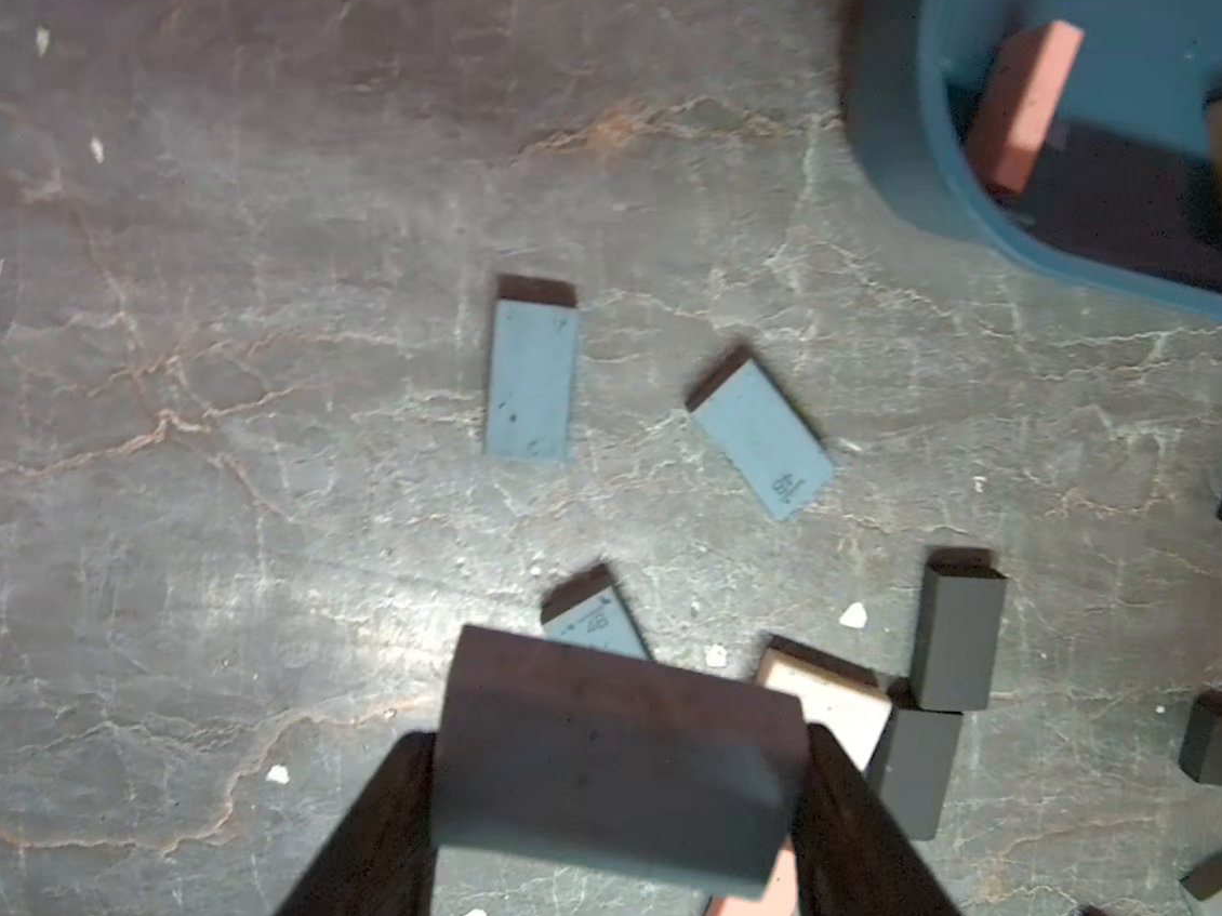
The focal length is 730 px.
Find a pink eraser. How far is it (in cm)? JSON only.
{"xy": [1036, 56], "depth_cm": 20.3}
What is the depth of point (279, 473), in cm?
21.8
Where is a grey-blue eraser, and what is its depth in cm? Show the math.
Position in the image: (531, 327)
Edge pixels: (525, 458), (538, 303)
Span in pixels = sqrt((538 - 525)**2 + (458 - 303)**2) = 156 px
Real span ~ 4.3 cm
Distance = focal length * real span / span in pixels = 730 * 4.3 / 156 = 20.1 cm
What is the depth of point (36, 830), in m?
0.22
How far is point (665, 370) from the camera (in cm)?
22.8
